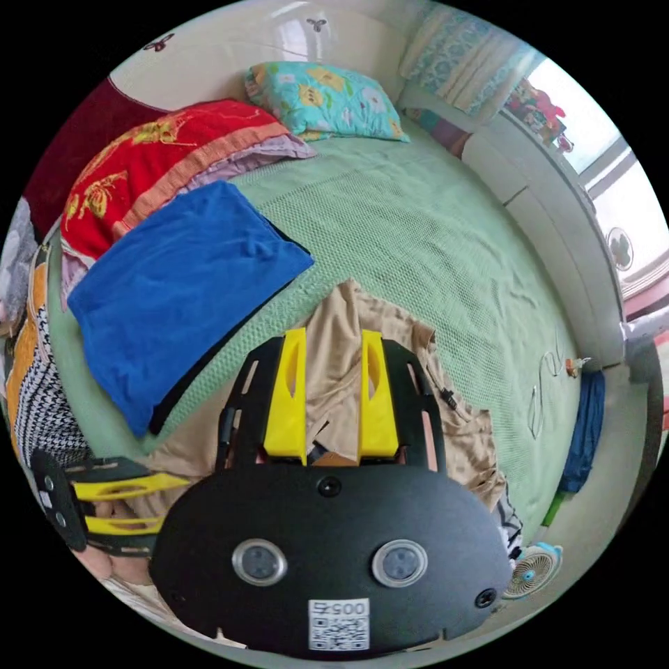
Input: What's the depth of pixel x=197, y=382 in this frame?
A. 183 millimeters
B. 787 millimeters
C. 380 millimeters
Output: A
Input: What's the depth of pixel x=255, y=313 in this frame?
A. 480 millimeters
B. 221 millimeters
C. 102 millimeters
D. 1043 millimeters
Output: B
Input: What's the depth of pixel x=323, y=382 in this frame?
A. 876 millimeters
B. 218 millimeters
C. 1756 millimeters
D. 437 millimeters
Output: B
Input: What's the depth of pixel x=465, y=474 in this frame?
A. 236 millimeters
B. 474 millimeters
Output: A
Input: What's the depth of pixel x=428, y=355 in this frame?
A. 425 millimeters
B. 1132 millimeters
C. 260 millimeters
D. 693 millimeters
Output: C
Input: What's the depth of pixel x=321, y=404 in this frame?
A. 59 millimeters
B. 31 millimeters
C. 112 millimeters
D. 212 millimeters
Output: D
